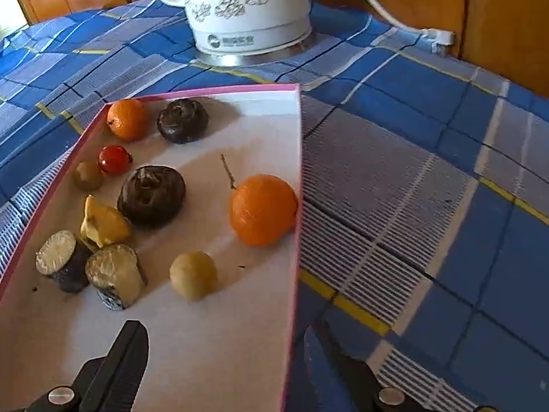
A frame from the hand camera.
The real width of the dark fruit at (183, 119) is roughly 4.1 cm.
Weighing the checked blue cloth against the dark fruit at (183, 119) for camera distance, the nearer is the checked blue cloth.
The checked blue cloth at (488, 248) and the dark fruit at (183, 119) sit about 25.3 cm from each other.
